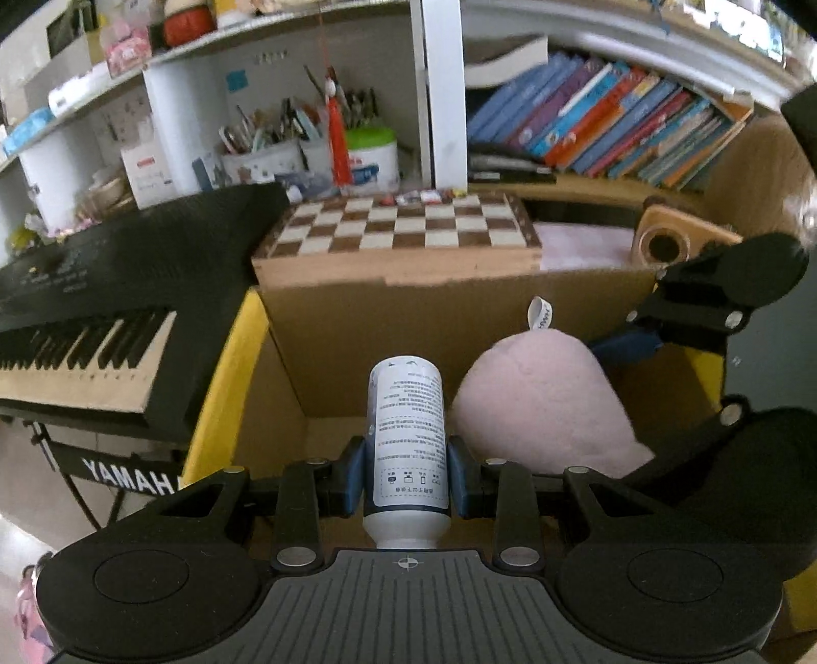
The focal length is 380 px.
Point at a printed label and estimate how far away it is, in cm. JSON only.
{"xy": [409, 425], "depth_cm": 13.7}
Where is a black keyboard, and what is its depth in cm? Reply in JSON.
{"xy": [117, 319], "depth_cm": 35.7}
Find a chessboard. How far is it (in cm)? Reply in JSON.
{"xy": [344, 238], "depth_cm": 36.6}
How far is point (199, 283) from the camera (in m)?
0.360
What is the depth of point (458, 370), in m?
0.233
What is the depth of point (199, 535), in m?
0.060
